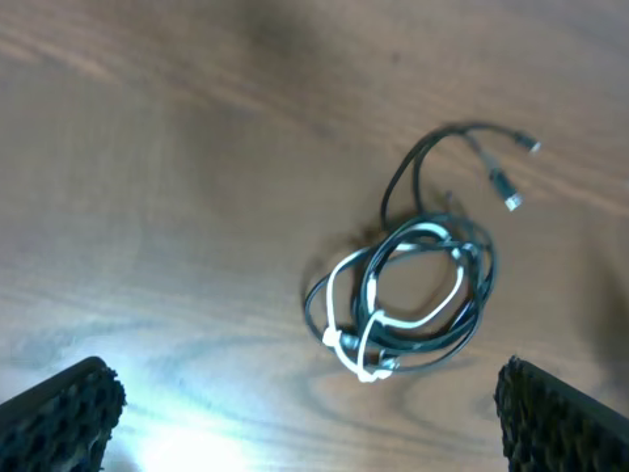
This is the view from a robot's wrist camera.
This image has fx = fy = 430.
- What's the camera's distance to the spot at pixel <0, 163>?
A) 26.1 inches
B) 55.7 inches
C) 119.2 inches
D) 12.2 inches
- D) 12.2 inches
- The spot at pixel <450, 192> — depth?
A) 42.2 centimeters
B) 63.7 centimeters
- A) 42.2 centimeters
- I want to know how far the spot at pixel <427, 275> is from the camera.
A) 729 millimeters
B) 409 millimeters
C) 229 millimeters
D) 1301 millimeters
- B) 409 millimeters
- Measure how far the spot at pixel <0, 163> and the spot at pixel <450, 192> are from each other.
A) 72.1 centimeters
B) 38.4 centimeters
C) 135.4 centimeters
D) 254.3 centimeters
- B) 38.4 centimeters
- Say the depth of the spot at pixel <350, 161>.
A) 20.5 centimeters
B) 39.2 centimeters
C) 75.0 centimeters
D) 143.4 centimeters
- B) 39.2 centimeters
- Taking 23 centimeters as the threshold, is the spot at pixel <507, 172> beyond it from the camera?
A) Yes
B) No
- A) Yes
